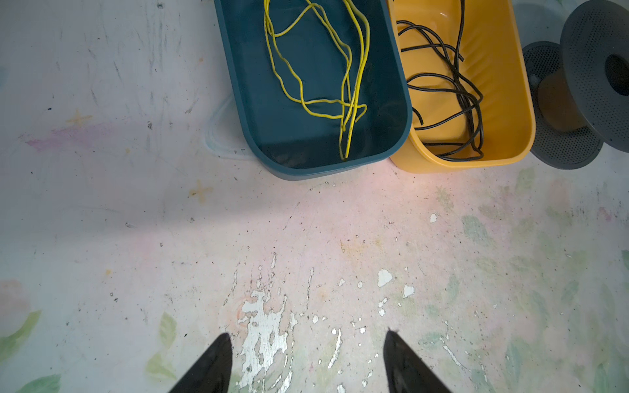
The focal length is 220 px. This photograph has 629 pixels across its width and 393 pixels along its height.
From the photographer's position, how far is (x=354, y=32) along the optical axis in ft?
0.884

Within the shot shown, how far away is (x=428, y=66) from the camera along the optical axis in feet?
1.011

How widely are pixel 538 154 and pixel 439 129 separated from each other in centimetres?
16.9

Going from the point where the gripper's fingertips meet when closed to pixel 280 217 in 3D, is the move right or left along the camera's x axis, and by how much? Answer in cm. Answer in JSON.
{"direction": "left", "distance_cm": 2.8}

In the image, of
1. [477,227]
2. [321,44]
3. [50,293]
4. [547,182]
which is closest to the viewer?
[50,293]

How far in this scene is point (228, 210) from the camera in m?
0.242

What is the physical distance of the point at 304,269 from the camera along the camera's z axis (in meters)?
0.251

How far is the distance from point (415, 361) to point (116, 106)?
0.324m

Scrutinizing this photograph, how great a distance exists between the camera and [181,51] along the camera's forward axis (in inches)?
9.86

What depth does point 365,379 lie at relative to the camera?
0.251m

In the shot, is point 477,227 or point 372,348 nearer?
point 372,348

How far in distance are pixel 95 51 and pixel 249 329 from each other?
32.2cm

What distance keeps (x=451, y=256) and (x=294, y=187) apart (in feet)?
0.728

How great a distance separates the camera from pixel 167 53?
0.813 feet

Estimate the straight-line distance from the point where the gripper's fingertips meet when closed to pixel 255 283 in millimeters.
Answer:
157

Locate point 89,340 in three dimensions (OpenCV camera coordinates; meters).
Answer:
(-0.205, 0.111, 0.208)

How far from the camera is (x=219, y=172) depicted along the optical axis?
0.802 ft

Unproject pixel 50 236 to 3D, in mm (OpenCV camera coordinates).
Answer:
(-245, 19, 211)

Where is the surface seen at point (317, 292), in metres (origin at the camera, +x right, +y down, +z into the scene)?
(0.014, 0.083, 0.251)

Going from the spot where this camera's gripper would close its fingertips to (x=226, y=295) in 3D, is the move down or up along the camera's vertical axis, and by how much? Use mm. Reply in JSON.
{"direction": "down", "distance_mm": 29}

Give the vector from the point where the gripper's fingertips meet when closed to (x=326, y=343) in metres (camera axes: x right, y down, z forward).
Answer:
(0.024, 0.084, 0.153)

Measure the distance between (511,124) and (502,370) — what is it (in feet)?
0.958

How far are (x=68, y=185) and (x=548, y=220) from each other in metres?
0.603

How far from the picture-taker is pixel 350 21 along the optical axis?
27.2cm

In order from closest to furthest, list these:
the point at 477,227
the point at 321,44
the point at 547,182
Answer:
the point at 321,44
the point at 477,227
the point at 547,182

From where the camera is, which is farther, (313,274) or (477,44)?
(477,44)

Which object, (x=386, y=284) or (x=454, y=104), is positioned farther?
(x=454, y=104)
